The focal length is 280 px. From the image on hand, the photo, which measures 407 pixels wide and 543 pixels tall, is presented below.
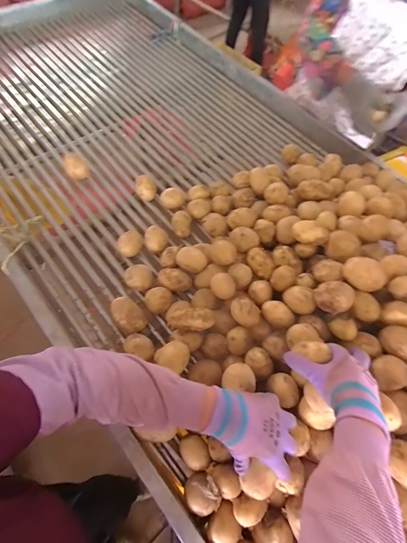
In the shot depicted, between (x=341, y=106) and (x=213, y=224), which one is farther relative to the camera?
(x=341, y=106)

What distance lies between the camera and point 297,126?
3.437 feet

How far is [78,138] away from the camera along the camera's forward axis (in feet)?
3.32

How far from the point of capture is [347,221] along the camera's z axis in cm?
63.1

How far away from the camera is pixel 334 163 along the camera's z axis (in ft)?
2.66

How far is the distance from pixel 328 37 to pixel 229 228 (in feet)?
2.10

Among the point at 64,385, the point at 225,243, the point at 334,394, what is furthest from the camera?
the point at 225,243

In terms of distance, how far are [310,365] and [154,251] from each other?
41.8 cm

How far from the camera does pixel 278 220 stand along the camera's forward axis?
670mm

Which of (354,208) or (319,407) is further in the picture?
(354,208)

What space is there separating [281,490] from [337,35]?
3.575 feet

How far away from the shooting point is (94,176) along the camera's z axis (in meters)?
0.79

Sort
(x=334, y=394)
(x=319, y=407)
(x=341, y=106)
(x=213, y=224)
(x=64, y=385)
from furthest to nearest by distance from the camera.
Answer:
(x=341, y=106), (x=213, y=224), (x=319, y=407), (x=334, y=394), (x=64, y=385)

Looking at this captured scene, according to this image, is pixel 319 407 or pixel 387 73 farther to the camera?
pixel 387 73

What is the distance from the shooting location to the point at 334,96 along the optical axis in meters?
0.89

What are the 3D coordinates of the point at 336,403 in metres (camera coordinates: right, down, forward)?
(0.169, 0.167, 0.350)

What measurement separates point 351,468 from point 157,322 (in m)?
0.42

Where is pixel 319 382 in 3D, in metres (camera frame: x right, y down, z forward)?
(0.163, 0.157, 0.388)

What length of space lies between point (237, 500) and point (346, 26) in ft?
3.69

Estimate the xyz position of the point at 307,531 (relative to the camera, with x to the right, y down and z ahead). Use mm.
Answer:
(98, 245, 260)

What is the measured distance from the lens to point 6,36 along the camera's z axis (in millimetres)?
1139

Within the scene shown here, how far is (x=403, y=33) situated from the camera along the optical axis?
723mm

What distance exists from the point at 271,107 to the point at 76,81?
0.79m
